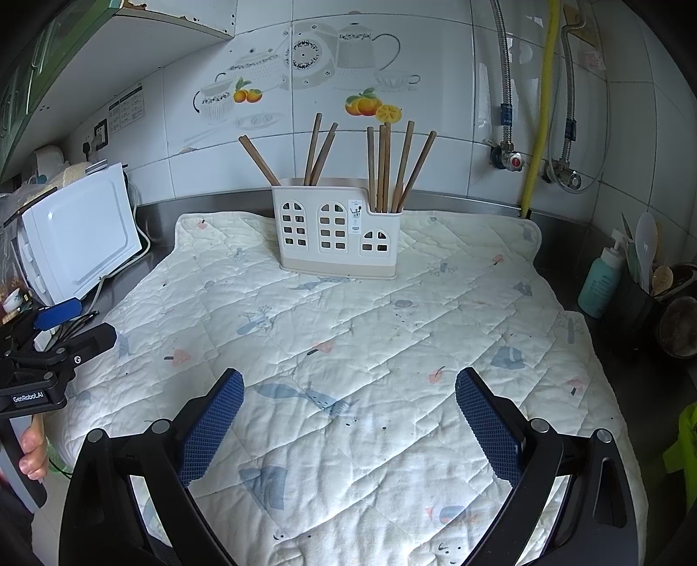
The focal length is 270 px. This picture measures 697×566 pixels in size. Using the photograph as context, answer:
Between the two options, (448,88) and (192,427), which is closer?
(192,427)

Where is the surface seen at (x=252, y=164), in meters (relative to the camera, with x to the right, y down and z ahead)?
(-0.192, -0.267, 0.473)

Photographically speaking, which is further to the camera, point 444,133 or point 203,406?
point 444,133

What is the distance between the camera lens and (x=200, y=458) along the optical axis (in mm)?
63

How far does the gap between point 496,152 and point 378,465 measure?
1.645ft

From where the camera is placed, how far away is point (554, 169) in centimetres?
34.8

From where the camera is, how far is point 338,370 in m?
0.266

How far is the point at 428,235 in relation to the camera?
0.464 metres

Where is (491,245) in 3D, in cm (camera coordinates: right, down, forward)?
(27.4, -9.7, 45.3)

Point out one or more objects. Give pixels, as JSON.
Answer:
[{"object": "teal bottle", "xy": [603, 279]}]

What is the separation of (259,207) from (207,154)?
0.606 feet

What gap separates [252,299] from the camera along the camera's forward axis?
1.213 feet

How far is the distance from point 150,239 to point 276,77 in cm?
53.0

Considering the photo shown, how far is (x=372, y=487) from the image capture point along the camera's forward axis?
0.166 m

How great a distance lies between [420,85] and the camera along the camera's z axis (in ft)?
1.128

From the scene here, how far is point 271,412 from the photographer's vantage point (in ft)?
0.735

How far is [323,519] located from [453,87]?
59.4 cm

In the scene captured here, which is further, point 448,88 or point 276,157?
point 276,157
